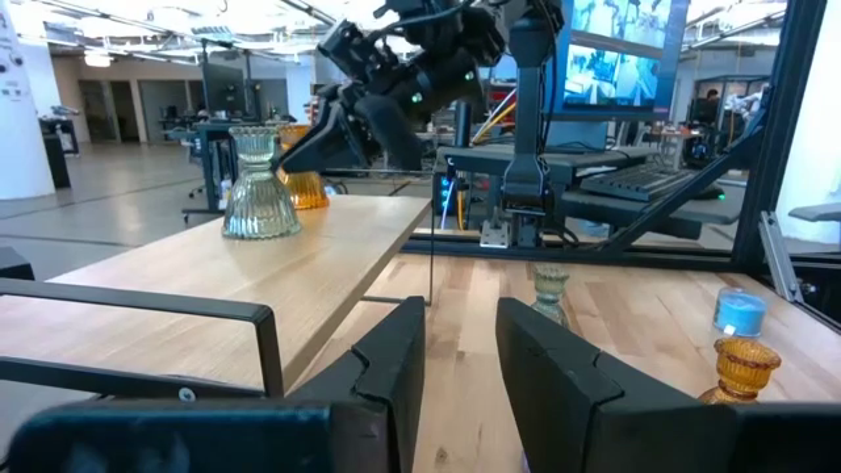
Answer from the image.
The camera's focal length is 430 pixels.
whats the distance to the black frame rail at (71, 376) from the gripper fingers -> around 18.0 cm
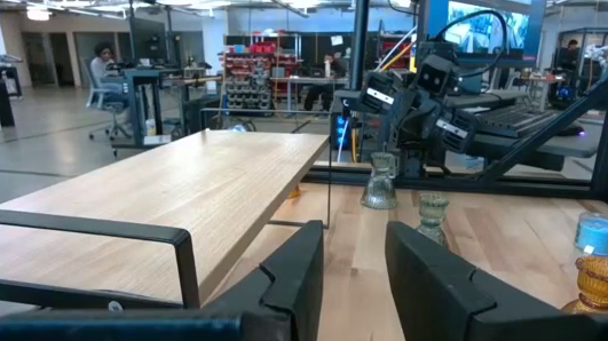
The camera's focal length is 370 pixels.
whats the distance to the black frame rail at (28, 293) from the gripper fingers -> around 17.4 cm
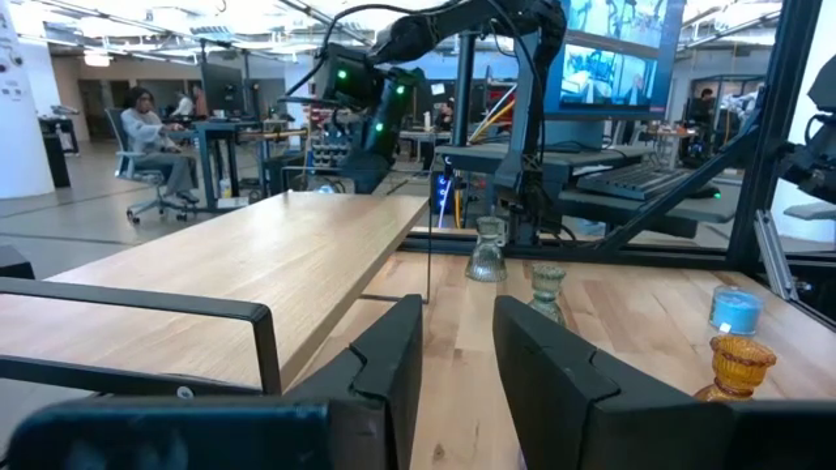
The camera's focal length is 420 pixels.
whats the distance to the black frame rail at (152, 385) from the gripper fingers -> around 14.5 cm
